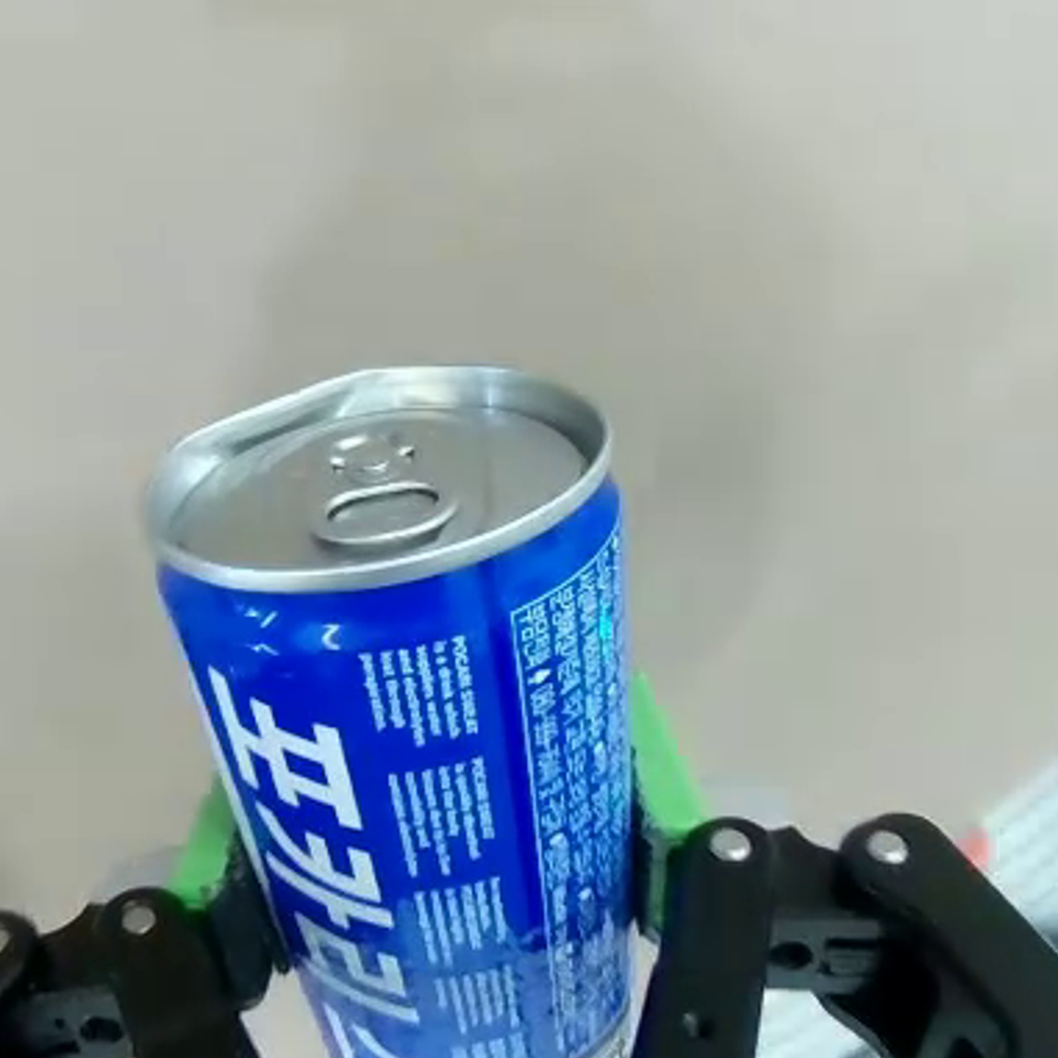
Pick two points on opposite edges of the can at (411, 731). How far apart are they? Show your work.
Real size ≈ 4.6 cm
Endpoints: (217, 759), (627, 702)
Apparent size = √((627 − 217)² + (759 − 702)²) = 414 px
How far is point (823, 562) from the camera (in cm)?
22.9
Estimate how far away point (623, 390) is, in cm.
20.7
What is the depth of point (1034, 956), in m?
0.079
